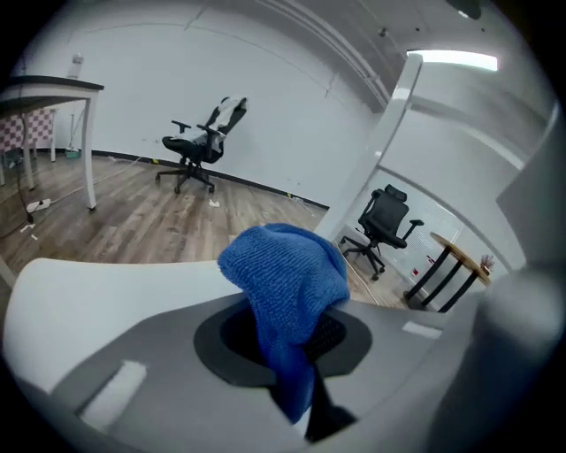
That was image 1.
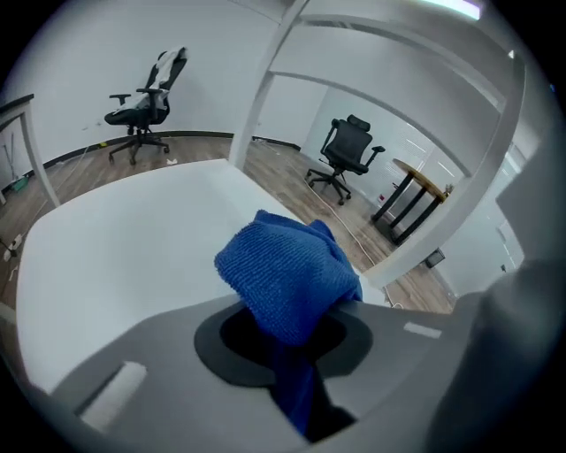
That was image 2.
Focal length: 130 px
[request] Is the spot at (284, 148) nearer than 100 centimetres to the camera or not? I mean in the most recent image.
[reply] No.
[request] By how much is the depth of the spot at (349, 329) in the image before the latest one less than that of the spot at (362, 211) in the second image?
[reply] 151.9 centimetres.
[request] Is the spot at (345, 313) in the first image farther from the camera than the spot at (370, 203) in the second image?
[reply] No.
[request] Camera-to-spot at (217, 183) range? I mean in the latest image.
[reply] 20.1 centimetres.
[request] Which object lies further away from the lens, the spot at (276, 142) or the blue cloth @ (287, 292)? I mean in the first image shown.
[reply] The spot at (276, 142).
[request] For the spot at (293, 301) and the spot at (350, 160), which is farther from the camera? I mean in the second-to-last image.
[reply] The spot at (350, 160).
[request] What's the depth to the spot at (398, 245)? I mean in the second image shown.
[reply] 126.7 centimetres.
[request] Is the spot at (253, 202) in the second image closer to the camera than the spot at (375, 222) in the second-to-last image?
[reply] Yes.
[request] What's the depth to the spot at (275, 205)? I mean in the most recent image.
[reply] 20.9 centimetres.
